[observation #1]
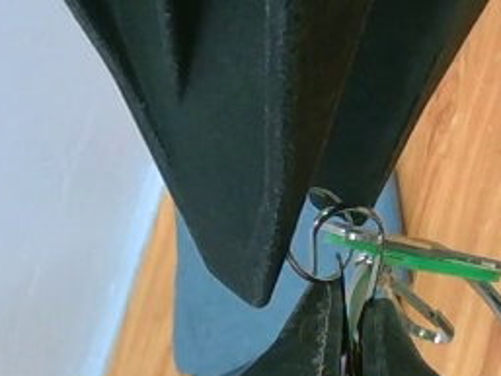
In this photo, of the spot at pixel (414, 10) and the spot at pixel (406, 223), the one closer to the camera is the spot at pixel (414, 10).
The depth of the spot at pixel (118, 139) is 81.0 cm.
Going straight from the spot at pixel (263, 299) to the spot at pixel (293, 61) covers 4.8 cm.
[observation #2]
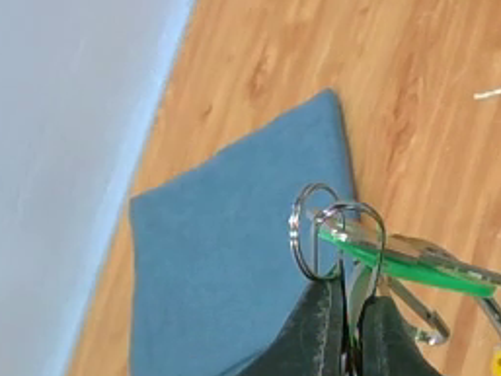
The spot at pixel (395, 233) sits 53.3 cm from the camera.
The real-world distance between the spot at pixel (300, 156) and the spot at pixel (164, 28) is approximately 31.9 cm.
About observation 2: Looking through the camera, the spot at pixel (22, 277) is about 78.6 cm away.
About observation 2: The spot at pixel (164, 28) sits 85.7 cm from the camera.
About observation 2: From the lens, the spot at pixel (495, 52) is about 51.9 cm away.
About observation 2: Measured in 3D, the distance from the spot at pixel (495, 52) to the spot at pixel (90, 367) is 48.7 cm.
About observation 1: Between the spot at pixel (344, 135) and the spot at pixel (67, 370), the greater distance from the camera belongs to the spot at pixel (67, 370).
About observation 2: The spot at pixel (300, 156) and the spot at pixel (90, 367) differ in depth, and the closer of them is the spot at pixel (300, 156).
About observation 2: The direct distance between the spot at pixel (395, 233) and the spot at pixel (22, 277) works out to 41.6 cm.
